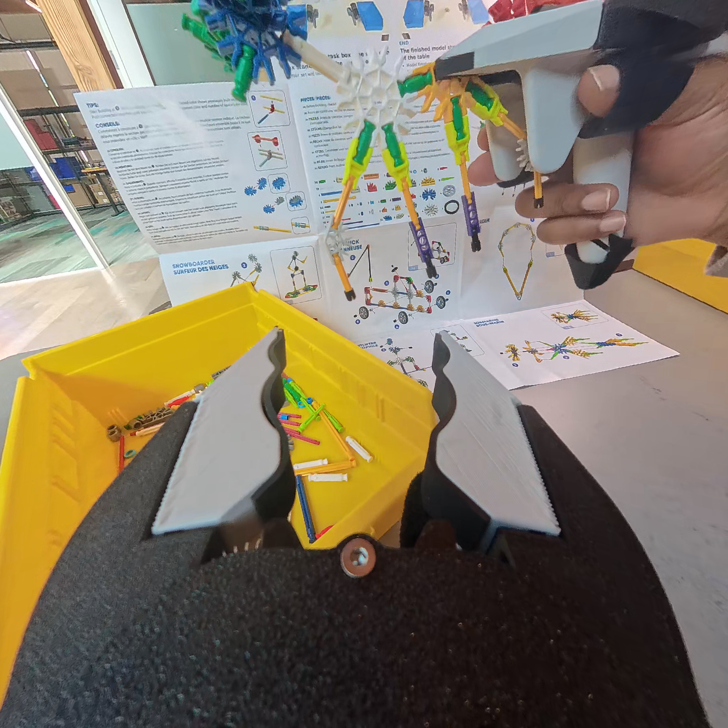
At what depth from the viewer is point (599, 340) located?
1.240 ft

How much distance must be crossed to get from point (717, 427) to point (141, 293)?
3238 millimetres

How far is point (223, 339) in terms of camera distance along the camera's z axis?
0.368 m

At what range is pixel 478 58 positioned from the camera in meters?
0.133

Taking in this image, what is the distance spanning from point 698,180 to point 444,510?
0.759 feet

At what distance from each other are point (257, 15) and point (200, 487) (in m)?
0.166

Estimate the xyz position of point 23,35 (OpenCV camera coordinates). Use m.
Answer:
(-4.147, -3.995, 3.718)

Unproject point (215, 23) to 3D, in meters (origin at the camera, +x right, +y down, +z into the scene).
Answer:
(-0.056, -0.127, 0.114)

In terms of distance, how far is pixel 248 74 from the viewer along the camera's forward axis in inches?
4.90

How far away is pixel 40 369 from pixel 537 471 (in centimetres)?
38.6

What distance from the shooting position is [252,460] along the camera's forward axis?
2.89 inches

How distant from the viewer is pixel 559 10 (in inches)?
4.96

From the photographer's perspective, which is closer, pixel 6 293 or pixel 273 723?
pixel 273 723

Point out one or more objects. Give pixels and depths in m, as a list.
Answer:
- model [374, 98]: 0.139 m
- grey table [630, 453]: 0.256 m
- large folded instruction sheet [220, 157]: 0.305 m

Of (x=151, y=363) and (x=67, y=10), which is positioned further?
(x=67, y=10)

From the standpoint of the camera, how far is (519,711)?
0.123ft

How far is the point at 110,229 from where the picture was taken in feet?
14.872

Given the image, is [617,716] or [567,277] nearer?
[617,716]
